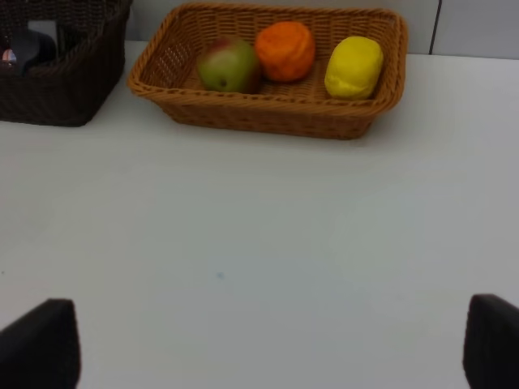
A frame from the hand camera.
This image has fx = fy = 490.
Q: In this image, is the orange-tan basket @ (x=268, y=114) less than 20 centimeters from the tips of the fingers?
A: No
